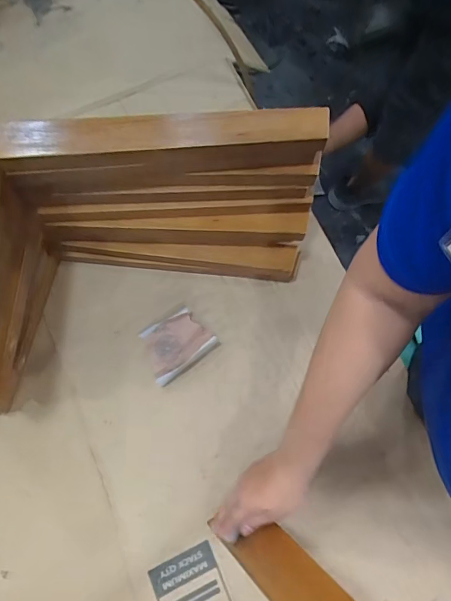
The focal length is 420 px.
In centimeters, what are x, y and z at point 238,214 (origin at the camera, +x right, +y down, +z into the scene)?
(1.9, -12.6, 60.6)

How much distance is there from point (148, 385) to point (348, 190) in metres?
1.02

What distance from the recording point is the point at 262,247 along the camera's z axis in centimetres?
64.9

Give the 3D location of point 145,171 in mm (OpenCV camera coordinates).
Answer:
(-101, -163, 531)

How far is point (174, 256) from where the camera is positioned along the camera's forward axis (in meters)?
0.66

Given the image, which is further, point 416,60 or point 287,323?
point 416,60

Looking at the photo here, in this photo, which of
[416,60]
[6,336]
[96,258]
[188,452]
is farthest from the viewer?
[416,60]

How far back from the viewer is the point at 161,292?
2.279ft

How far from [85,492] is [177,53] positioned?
2.405 ft

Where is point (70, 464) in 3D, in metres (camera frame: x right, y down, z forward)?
(-0.225, 0.239, 0.608)

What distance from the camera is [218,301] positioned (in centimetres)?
68.6

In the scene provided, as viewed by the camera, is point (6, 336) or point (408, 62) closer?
point (6, 336)

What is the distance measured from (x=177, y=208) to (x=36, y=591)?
0.55 m

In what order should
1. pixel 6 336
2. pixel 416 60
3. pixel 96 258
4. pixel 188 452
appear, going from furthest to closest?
pixel 416 60 > pixel 96 258 > pixel 188 452 > pixel 6 336

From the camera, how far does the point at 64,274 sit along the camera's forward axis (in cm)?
70.4

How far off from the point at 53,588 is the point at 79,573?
3.7 centimetres

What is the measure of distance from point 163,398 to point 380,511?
1.152ft

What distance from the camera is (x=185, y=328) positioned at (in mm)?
657

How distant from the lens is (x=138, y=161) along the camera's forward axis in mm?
510

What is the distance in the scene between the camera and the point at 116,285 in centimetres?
69.0

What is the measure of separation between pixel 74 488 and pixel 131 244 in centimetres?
36.8

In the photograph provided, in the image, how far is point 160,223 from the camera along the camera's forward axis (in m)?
0.61

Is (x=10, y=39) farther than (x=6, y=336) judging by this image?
Yes
